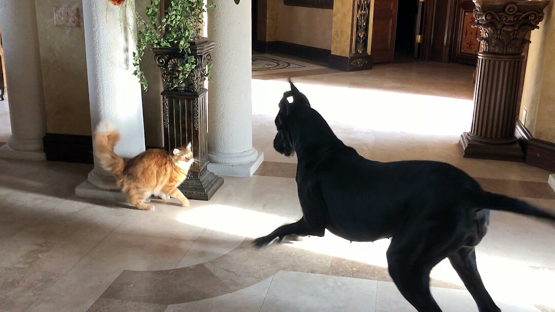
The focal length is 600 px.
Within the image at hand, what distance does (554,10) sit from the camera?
496cm

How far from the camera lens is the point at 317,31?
10205mm

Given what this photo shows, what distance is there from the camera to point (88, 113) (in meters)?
4.92

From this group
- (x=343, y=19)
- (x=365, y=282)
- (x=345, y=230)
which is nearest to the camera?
(x=345, y=230)

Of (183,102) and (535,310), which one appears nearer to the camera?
(535,310)

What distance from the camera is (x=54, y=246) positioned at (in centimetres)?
353

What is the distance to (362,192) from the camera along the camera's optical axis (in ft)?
7.96

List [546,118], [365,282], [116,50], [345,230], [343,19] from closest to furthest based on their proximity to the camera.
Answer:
1. [345,230]
2. [365,282]
3. [116,50]
4. [546,118]
5. [343,19]

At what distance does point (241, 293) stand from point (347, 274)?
1.98 feet

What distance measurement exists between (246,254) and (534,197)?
227 cm

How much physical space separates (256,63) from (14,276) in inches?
285

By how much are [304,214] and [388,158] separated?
8.72 ft

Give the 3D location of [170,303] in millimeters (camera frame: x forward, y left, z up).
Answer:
(2951, 528, -726)

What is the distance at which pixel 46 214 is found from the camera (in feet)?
13.0

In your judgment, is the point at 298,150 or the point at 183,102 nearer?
the point at 298,150

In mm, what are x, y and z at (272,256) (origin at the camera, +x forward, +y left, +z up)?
(3463, 31, -577)

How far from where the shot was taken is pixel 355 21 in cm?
928

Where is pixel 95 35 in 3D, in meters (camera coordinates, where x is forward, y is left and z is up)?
(3.89, 1.18, 0.78)

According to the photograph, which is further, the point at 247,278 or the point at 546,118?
the point at 546,118

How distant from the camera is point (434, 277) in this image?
3.23 metres

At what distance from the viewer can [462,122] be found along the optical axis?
650cm

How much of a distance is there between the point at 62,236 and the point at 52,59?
70.2 inches

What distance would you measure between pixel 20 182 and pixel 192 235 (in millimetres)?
1656
